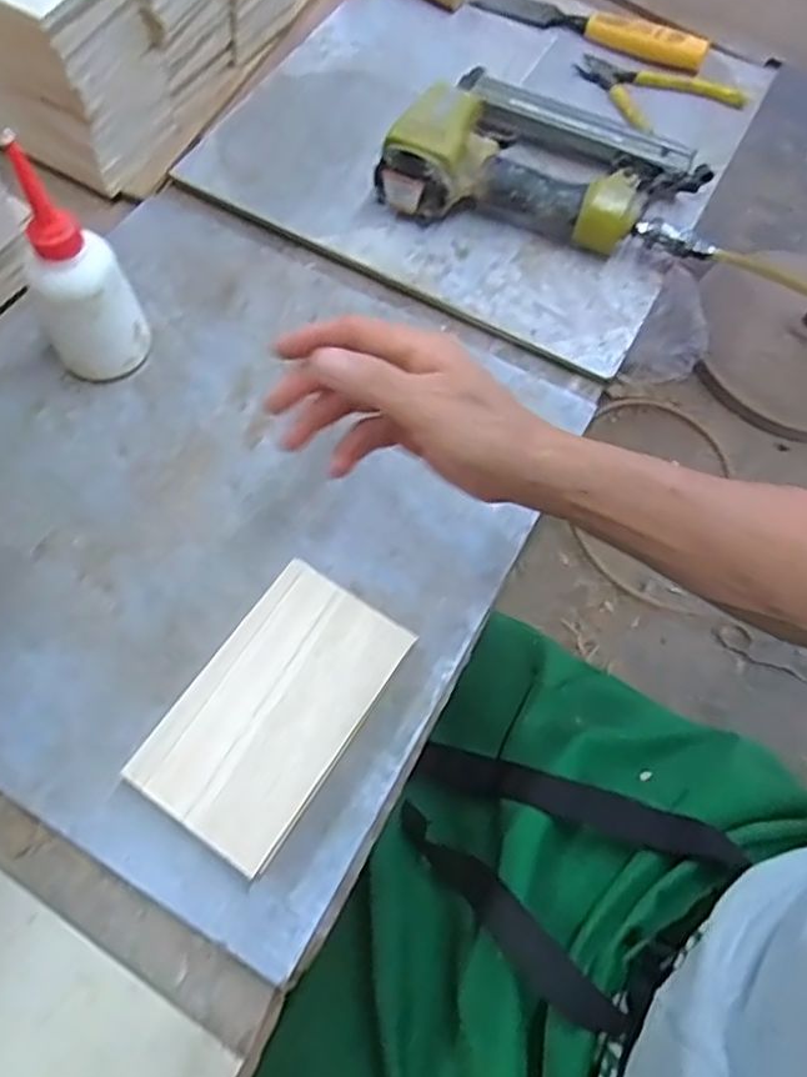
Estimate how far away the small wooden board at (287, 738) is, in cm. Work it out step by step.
Endpoints: (365, 603), (184, 828)
True size ≈ 16.3 cm
Size in the image = √((365 - 184)² + (828 - 603)²) = 289 px
Focal length ≈ 770 px
Distance from the camera = focal length × true size / size in the image = 770 × 16.3 / 289 = 43.4 cm
